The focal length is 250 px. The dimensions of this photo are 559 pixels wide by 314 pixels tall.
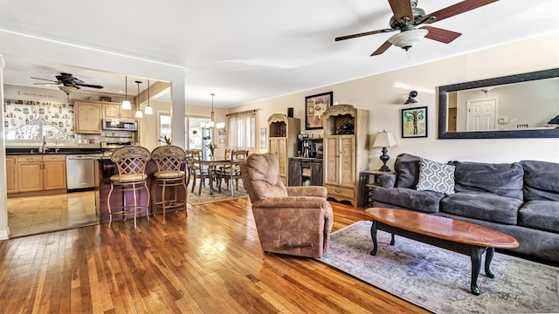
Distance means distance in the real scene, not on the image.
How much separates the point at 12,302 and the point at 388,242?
3.40 meters

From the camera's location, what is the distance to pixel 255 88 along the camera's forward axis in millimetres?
6020

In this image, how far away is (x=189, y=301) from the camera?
187cm

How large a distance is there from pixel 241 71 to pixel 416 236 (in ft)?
12.4

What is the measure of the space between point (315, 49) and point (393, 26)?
1.33 metres

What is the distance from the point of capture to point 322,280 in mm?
2160

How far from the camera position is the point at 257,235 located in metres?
3.19

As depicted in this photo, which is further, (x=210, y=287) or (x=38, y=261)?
(x=38, y=261)

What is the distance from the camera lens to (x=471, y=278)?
2.11m

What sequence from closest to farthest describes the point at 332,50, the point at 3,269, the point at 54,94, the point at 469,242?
the point at 469,242 → the point at 3,269 → the point at 332,50 → the point at 54,94

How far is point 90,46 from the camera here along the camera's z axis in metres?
3.40

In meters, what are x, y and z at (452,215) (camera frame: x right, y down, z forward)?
(2.10, 0.70, 3.06)

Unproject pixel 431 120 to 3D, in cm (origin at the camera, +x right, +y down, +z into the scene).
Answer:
(247, -59, 409)

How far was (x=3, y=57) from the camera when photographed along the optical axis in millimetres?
3035

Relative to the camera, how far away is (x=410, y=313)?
1733 millimetres

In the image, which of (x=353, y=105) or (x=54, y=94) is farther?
(x=54, y=94)

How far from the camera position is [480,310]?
177 cm

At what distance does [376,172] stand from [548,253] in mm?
2291

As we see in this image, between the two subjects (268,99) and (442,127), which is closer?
(442,127)

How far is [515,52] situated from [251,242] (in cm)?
419

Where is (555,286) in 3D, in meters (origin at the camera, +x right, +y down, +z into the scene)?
(2.25, 1.05, 2.05)

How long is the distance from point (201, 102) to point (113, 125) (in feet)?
8.15

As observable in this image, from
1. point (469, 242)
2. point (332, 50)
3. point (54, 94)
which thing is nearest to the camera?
point (469, 242)
